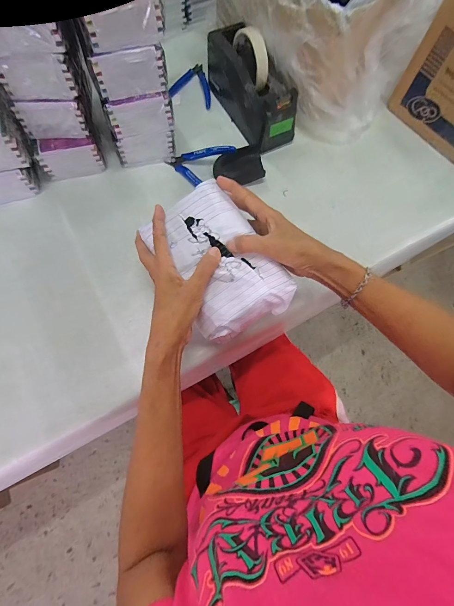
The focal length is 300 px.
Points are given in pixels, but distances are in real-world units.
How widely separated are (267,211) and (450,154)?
0.408m

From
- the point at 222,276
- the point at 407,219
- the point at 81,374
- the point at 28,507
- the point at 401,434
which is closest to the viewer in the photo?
the point at 401,434

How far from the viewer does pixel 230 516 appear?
24.5cm

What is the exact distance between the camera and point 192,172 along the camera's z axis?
50.0 centimetres

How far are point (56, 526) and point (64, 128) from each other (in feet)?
3.808

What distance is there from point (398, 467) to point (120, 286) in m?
0.393

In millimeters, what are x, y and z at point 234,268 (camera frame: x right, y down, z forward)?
(8, -40, 344)

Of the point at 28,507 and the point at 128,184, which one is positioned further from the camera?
the point at 28,507

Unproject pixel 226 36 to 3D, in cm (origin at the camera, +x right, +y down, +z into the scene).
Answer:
(-0.1, -43.9, 49.0)

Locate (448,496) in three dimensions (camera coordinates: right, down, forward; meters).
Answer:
(0.144, 0.125, 0.193)

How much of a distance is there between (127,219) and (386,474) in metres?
0.462

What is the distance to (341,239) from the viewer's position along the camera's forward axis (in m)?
0.481

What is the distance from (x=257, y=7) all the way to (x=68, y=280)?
1.599 ft

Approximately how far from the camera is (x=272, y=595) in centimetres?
17.8

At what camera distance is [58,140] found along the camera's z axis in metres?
0.454

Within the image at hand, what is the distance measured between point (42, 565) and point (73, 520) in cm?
13.7

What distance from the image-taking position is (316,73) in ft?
1.540

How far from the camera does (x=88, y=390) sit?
0.397 metres

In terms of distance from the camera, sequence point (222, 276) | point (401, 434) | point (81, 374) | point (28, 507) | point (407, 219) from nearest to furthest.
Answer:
1. point (401, 434)
2. point (222, 276)
3. point (81, 374)
4. point (407, 219)
5. point (28, 507)

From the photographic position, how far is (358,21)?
41.7 cm

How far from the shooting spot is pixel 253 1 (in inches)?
17.18

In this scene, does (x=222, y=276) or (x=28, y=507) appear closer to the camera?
(x=222, y=276)

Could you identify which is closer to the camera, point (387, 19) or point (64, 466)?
point (387, 19)
